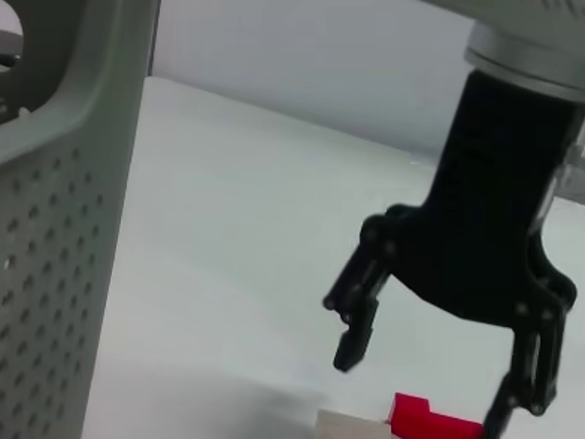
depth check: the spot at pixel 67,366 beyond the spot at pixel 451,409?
no

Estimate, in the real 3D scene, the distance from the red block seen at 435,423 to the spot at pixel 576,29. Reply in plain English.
Close to 19.5 cm.

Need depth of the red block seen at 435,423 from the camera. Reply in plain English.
It's roughly 39.4 cm from the lens.

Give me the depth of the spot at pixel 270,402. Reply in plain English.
I'd say 40.7 cm.

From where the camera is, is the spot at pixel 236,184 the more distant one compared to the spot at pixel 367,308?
yes

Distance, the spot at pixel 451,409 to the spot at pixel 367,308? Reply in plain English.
Straight line: 8.1 cm.

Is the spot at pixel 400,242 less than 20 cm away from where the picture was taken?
no

